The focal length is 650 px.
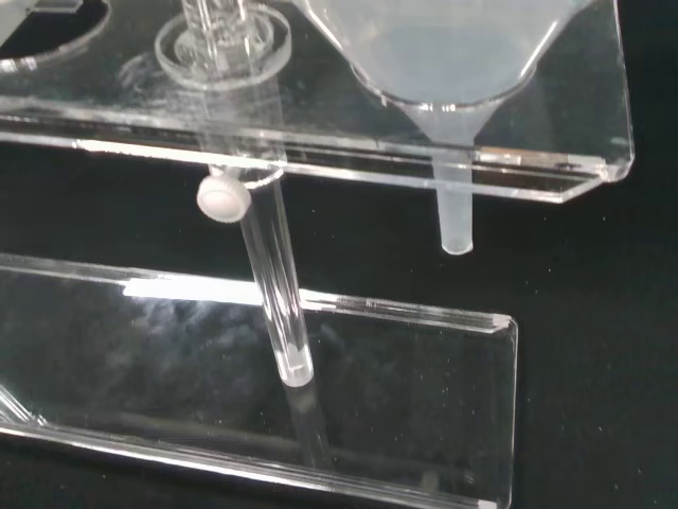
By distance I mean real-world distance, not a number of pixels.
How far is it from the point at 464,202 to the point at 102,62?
107 millimetres

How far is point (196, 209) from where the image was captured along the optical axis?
0.384 m

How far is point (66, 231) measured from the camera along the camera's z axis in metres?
0.377

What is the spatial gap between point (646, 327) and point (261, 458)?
0.191 m

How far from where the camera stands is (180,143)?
149 mm

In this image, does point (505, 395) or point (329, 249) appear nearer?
point (505, 395)

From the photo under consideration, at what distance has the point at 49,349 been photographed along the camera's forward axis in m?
0.321

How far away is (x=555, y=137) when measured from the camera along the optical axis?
0.136 metres

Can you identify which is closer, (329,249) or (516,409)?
(516,409)

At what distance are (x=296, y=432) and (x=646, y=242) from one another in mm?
210

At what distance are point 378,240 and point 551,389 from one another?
121mm

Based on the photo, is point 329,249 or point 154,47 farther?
point 329,249

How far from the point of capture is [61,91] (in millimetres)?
155

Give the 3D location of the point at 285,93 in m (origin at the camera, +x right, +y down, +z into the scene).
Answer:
(-0.013, -0.038, 0.151)

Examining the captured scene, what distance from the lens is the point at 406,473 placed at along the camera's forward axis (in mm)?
270

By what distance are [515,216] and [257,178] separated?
0.706 feet

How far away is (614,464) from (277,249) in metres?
0.167

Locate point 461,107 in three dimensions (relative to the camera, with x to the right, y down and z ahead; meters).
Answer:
(0.026, -0.033, 0.143)

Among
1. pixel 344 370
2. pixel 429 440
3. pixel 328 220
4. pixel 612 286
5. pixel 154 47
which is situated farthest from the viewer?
pixel 328 220

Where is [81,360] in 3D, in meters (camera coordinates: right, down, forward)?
(-0.126, 0.051, 0.316)

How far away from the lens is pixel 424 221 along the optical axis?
0.368 metres

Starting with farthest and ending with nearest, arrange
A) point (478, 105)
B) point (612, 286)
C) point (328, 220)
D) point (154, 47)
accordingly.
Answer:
point (328, 220) → point (612, 286) → point (154, 47) → point (478, 105)

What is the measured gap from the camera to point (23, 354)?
320mm
